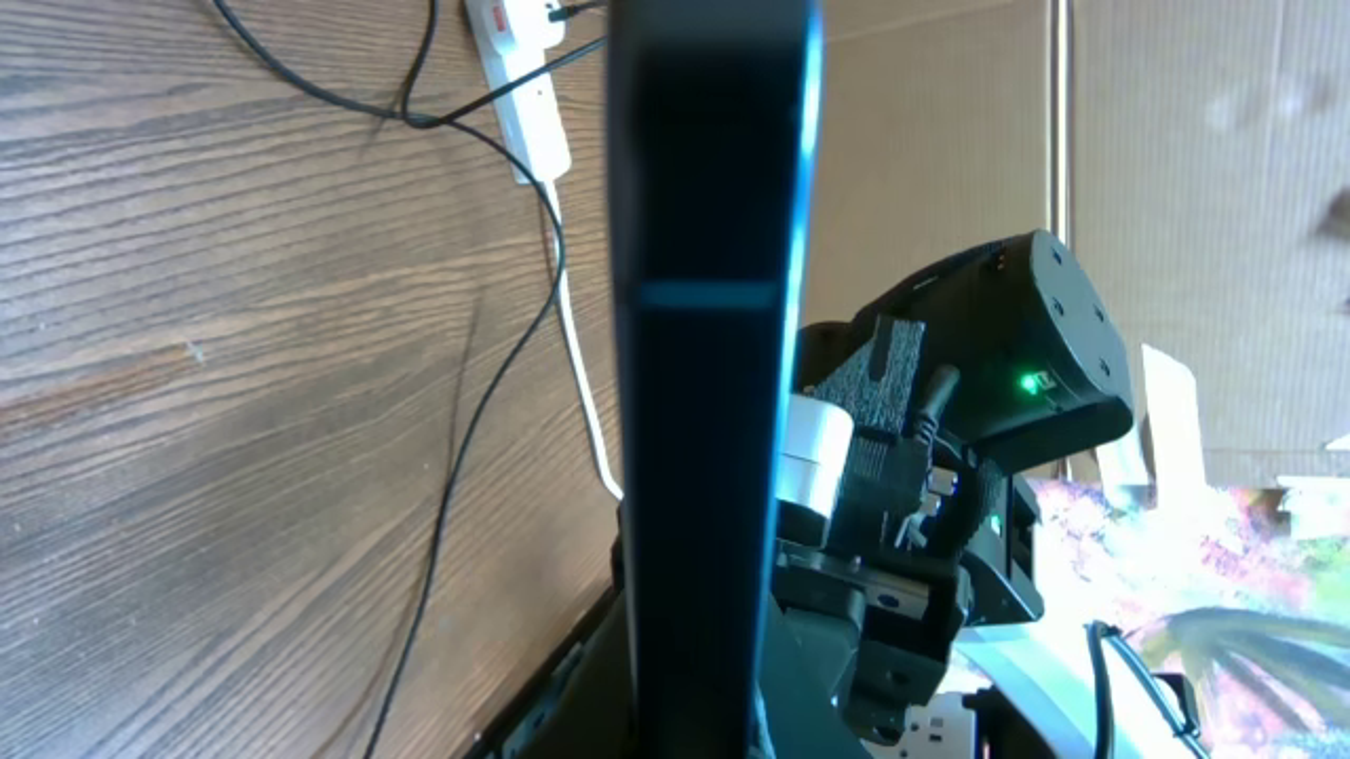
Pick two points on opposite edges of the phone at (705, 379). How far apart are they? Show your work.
Actual span: about 1.2 cm
Endpoints: (619, 379), (787, 379)
Apparent span = 787 - 619 = 168 px
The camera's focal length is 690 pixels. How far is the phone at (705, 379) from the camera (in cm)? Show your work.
Depth = focal length * actual span / apparent span = 690 * 1.2 / 168 = 4.9 cm
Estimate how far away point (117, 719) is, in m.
0.325
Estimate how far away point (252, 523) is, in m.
0.384
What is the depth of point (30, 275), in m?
0.300
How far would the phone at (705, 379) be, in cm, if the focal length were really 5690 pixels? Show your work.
Depth = focal length * actual span / apparent span = 5690 * 1.2 / 168 = 40.6 cm
